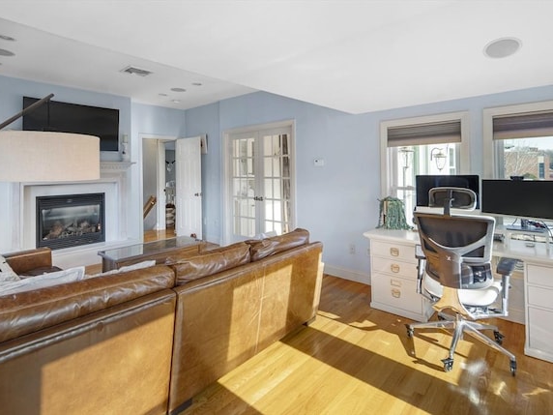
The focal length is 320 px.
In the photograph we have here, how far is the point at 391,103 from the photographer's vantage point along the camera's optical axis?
3.40m

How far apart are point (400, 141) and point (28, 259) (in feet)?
12.7

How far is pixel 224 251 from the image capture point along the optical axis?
2.02m

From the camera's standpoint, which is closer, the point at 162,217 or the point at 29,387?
the point at 29,387

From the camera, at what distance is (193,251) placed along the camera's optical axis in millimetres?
3515

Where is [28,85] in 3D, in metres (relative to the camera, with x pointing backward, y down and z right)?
(-4.26, -1.69, -3.43)

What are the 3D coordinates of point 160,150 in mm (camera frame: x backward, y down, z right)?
(-7497, -1369, -2803)

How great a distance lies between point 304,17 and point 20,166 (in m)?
1.59

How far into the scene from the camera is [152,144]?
7.67 metres

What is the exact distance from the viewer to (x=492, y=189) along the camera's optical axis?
109 inches

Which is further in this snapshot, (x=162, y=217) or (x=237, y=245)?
(x=162, y=217)

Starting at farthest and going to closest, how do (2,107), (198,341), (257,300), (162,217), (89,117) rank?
(162,217), (89,117), (2,107), (257,300), (198,341)

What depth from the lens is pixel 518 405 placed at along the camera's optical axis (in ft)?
6.01

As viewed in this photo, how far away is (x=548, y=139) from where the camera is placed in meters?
2.80

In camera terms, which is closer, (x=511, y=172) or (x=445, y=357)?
(x=445, y=357)

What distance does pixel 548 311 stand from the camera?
7.45 ft

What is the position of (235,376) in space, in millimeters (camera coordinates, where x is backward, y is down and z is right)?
(-2063, 1109, -271)

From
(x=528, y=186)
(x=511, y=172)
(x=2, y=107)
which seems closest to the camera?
(x=528, y=186)

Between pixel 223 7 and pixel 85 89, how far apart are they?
423cm

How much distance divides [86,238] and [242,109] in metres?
3.25

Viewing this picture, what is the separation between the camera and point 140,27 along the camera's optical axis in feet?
5.72

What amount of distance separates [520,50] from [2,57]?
497cm

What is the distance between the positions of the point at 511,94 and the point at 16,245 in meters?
5.97
